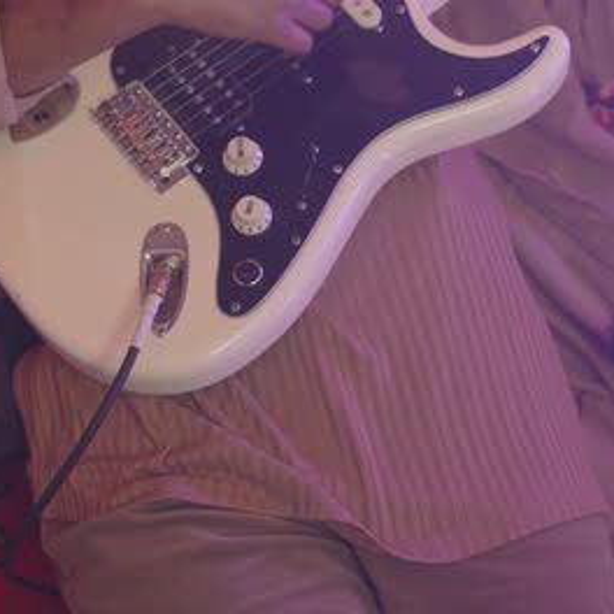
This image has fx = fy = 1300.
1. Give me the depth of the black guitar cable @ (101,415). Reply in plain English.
From the lens, the black guitar cable @ (101,415) is about 33.4 in away.
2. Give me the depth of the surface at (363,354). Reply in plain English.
From the lens, the surface at (363,354) is about 35.7 in away.
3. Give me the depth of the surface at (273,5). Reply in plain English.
From the lens, the surface at (273,5) is about 34.8 in away.
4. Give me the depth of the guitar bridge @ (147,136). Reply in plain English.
From the lens, the guitar bridge @ (147,136) is about 36.7 in away.
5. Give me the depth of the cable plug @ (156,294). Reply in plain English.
From the lens, the cable plug @ (156,294) is about 34.1 in away.
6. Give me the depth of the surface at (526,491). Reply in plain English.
From the lens, the surface at (526,491) is about 35.3 in away.
